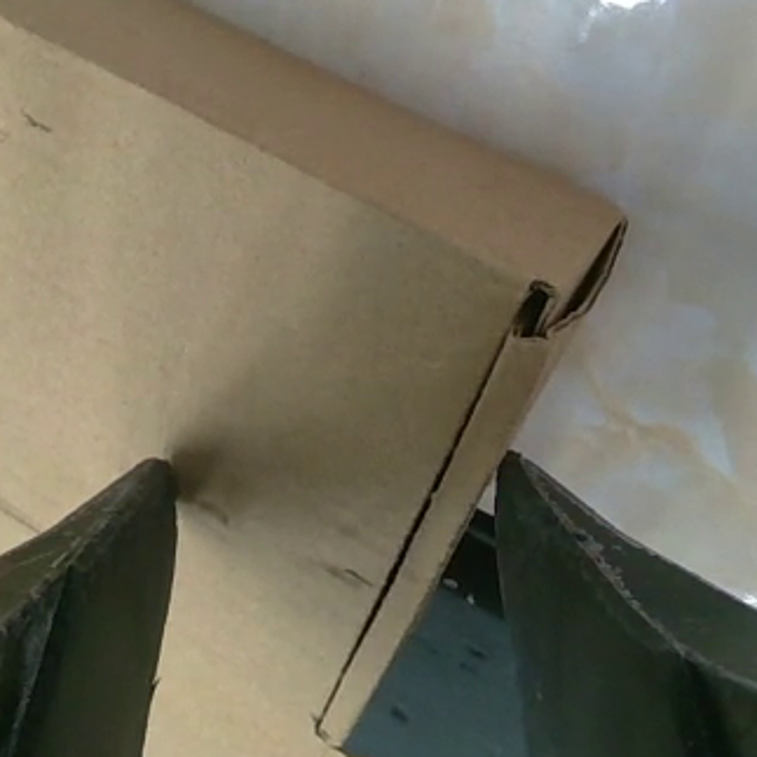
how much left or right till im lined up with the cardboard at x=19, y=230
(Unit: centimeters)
left: 4.9cm
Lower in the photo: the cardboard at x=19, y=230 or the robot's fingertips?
the robot's fingertips
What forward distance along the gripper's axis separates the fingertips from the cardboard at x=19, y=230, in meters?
roughly 0.025m
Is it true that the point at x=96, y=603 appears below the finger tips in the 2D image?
yes
